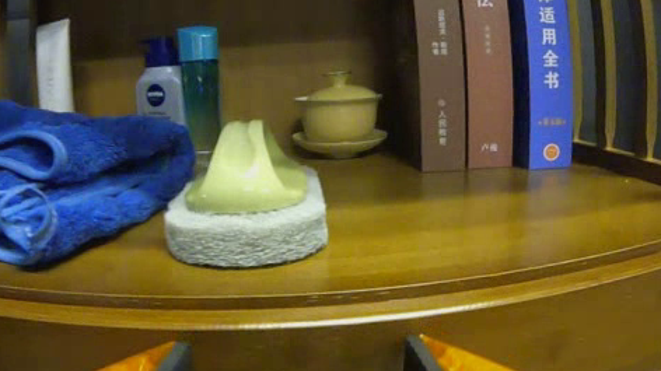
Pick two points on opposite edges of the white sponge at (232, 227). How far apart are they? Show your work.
Physical span ≈ 7.0 cm
Edges: (167, 240), (325, 209)
Apparent span = √((325 - 167)² + (240 - 209)²) = 161 px
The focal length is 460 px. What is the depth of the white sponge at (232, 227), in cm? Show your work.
Distance = focal length · physical span / apparent span = 460 · 7.0 / 161 = 20.0 cm
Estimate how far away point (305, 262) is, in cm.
18.8
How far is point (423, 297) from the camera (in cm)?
15.5
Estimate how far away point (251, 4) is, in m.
0.470
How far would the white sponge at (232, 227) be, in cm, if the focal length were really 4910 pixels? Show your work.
Distance = focal length · physical span / apparent span = 4910 · 7.0 / 161 = 213.5 cm
